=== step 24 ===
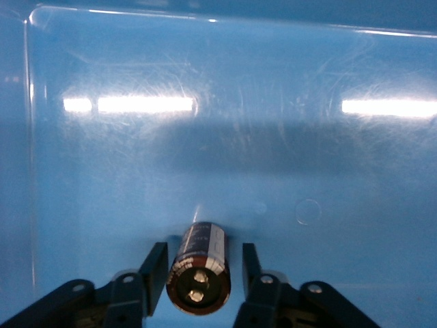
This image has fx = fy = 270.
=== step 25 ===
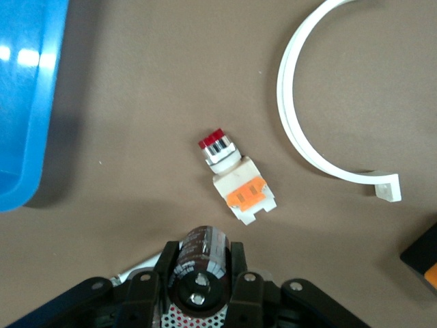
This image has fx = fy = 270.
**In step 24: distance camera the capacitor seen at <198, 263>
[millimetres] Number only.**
124

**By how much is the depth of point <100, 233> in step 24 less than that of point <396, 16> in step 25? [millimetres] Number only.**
59

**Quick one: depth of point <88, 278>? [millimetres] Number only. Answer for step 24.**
171

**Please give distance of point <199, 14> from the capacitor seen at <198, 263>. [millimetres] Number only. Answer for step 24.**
132

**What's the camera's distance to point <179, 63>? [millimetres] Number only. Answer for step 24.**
151

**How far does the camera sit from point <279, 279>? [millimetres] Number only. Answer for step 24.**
118

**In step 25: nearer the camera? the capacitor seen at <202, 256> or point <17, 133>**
capacitor seen at <202, 256>

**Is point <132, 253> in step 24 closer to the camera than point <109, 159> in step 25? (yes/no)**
Yes.

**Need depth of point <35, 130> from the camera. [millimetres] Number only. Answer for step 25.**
196

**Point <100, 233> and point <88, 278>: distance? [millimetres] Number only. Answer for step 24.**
33

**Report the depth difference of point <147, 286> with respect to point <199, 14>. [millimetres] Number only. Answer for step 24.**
-25

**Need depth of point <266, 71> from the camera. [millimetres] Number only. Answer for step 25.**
228

